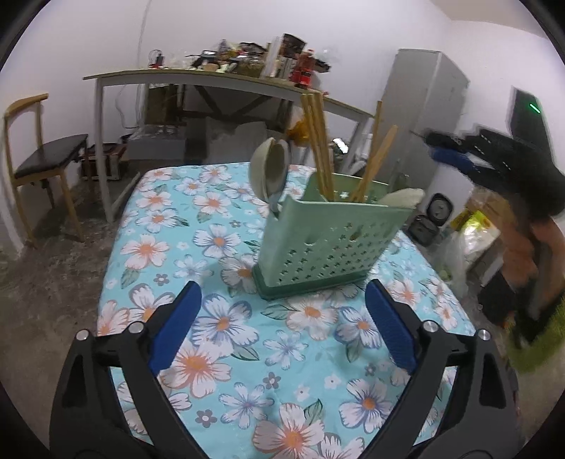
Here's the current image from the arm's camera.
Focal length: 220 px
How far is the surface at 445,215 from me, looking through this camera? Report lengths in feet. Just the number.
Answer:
4.8
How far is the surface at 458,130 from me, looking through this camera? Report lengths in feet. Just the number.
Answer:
5.1
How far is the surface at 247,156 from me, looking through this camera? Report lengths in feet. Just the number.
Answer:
4.2
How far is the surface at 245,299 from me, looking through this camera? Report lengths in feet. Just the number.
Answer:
0.8
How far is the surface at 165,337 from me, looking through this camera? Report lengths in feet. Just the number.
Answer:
0.2
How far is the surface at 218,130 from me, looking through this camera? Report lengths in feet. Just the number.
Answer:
3.6
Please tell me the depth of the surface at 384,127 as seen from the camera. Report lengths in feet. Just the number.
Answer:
6.2
